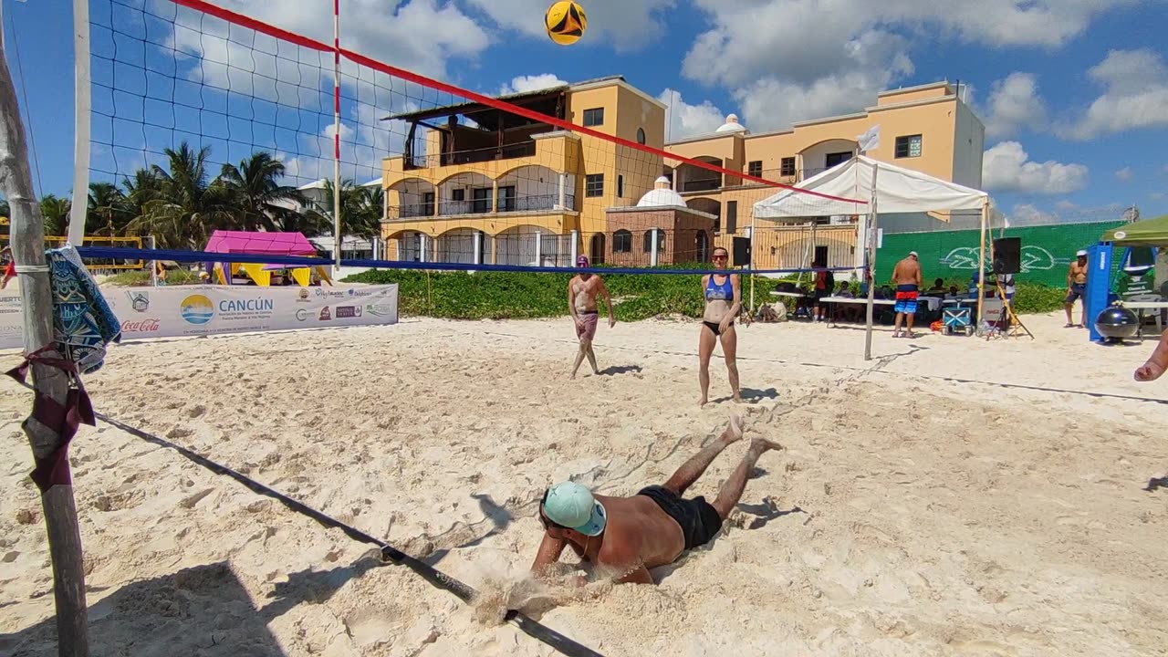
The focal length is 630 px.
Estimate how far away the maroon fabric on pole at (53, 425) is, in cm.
165.0
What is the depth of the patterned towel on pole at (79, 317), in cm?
171.1
